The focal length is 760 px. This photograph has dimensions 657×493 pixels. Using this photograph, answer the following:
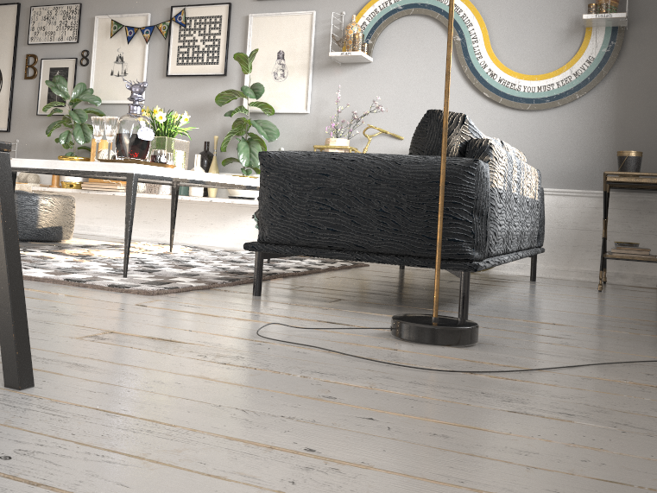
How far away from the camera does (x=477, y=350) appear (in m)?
2.23

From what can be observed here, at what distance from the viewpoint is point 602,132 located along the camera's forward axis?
5107 mm

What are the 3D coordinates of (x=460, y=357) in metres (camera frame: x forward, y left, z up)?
(2.07, -0.35, -0.29)

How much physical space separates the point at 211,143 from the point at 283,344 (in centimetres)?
434

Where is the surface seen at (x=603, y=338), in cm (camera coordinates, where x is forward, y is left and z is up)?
(262, -90, -30)

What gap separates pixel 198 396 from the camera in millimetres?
1474

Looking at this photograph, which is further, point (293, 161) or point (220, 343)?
point (293, 161)

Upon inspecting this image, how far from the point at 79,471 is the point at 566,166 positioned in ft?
15.3

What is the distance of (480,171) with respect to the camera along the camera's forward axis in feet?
9.04

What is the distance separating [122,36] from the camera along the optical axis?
647 cm

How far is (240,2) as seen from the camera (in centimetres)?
606

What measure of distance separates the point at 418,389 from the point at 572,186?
3.87m

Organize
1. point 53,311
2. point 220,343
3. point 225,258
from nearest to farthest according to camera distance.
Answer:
point 220,343 → point 53,311 → point 225,258

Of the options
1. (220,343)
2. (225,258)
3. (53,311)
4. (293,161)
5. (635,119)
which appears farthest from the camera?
(635,119)

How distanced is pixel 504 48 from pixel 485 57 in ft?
0.47

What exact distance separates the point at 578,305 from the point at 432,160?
4.15 feet

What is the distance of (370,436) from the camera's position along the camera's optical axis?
4.28 feet

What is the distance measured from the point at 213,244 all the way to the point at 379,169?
3528 mm

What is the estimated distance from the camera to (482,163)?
2.77 meters

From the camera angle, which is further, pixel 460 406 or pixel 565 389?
pixel 565 389

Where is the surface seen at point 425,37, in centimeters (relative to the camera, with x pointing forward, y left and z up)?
(551, -71, 153)

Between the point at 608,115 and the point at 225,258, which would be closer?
the point at 225,258

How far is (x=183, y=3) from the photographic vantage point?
6.26 metres
